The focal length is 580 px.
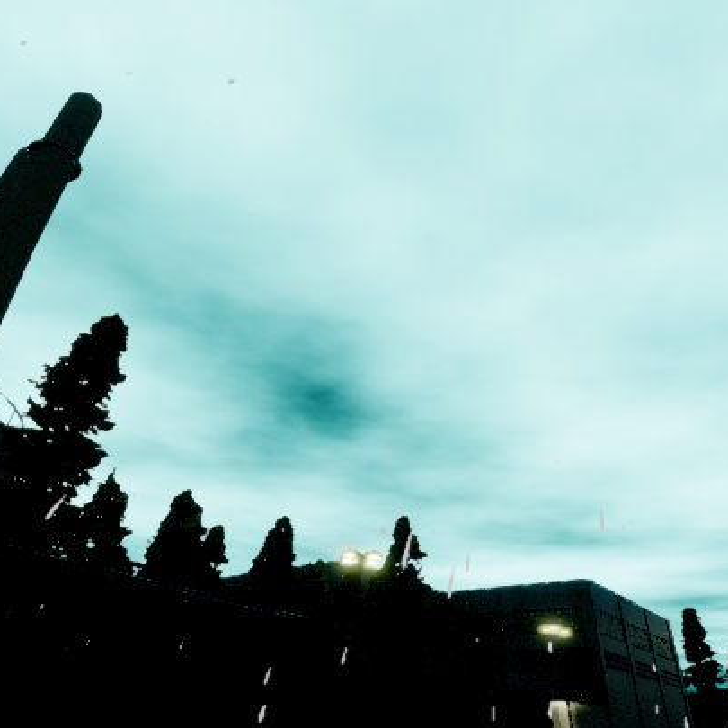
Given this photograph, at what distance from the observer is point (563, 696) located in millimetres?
54323

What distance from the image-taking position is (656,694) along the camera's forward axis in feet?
204

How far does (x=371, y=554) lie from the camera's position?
30780mm

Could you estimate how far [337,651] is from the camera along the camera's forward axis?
17.8 m

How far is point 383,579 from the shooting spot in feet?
128

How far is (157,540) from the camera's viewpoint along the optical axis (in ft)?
147

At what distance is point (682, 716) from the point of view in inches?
2610

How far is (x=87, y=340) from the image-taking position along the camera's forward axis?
25758mm

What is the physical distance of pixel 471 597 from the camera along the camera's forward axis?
6345cm
